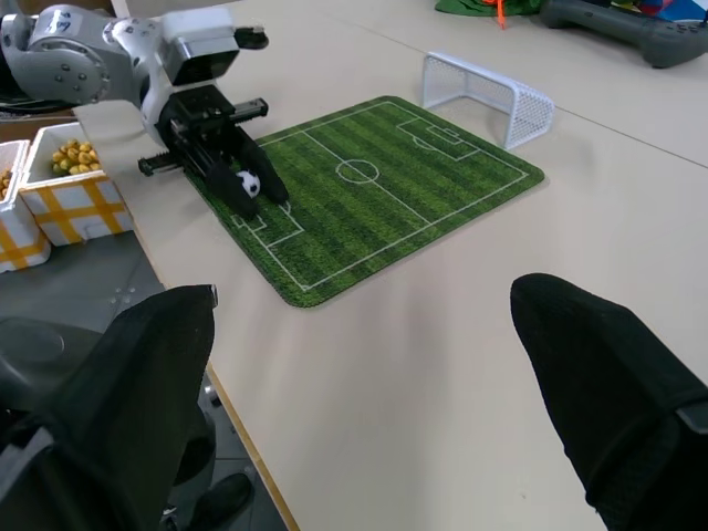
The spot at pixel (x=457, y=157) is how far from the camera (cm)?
Approximately 37.0cm.
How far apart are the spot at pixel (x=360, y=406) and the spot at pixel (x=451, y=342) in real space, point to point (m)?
Somewhere around 0.062m.
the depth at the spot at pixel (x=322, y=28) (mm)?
It's roughly 643mm from the lens.
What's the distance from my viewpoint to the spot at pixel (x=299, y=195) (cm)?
Looks like 33.7cm.
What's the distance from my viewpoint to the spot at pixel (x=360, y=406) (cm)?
21.3cm.
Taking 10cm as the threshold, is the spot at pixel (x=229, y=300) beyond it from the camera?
yes
